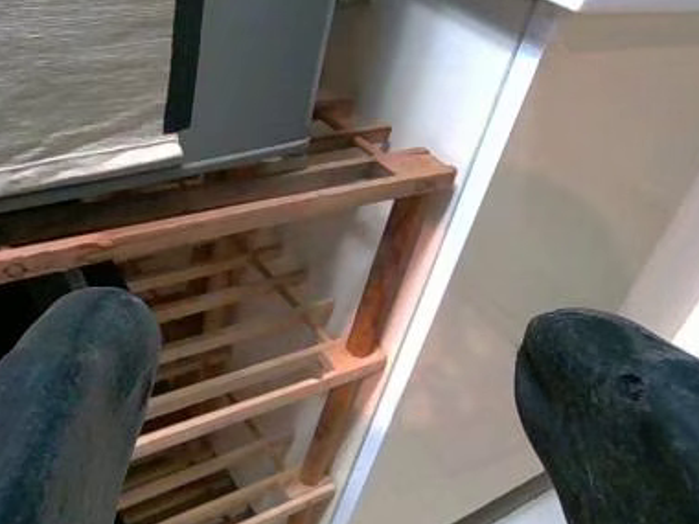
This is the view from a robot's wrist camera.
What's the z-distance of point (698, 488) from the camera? 6.7 centimeters
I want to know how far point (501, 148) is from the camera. 49.0 centimeters
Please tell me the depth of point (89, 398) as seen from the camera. 7.1 centimeters
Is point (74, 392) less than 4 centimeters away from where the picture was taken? no
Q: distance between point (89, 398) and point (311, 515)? 72.6 centimeters
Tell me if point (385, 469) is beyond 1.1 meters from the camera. no
